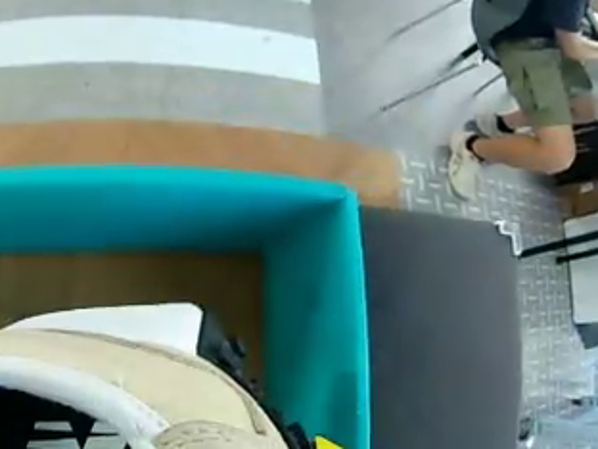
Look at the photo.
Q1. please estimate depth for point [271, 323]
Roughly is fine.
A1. Approximately 29 cm.

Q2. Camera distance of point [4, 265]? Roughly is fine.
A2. Approximately 24 cm.

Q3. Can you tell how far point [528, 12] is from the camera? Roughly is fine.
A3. Approximately 93 cm.

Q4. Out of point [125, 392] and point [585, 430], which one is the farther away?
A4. Point [585, 430].

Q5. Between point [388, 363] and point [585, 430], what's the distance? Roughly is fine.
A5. Approximately 142 cm.

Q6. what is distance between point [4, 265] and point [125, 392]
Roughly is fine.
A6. Approximately 25 cm.

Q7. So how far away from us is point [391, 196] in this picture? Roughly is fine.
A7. Approximately 135 cm.

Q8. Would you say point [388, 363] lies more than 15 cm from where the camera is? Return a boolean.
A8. True

